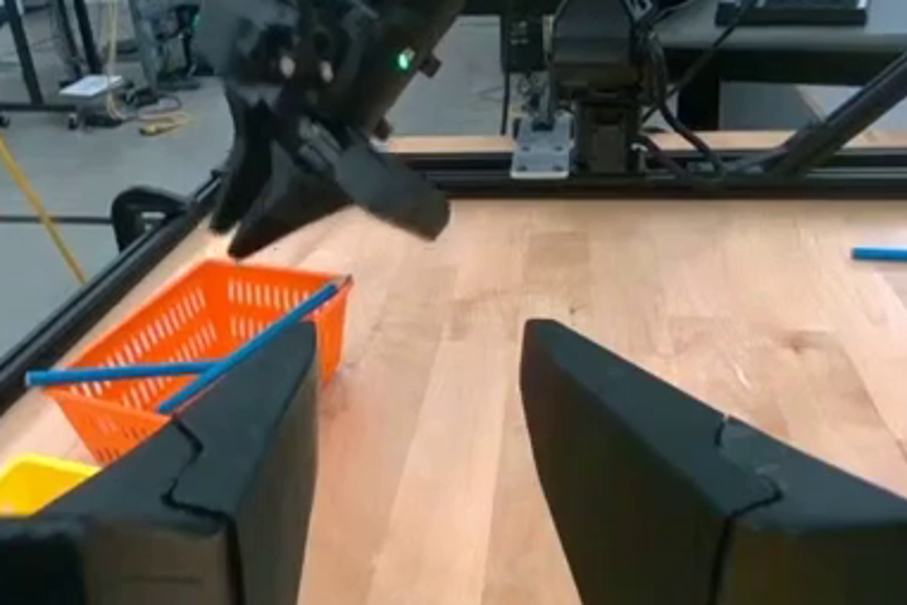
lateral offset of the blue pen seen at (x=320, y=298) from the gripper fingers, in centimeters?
3.3 to the left
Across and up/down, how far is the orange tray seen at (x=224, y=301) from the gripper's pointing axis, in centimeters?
9.8 to the left, 16.4 down
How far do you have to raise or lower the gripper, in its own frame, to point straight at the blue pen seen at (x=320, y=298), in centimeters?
14.0 down
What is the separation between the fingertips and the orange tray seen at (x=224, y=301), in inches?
16.1
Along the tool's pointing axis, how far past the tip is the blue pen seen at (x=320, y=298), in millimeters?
316
